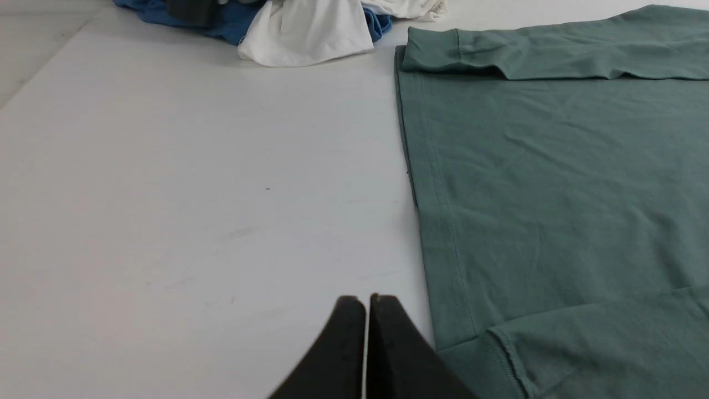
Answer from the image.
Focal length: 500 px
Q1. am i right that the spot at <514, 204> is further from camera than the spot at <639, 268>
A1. yes

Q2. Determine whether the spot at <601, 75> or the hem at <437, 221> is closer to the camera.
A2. the hem at <437, 221>

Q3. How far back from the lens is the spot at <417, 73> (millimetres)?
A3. 509 millimetres

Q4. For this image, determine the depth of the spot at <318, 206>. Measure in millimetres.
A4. 355 millimetres

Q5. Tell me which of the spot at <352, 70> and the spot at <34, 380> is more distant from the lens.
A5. the spot at <352, 70>

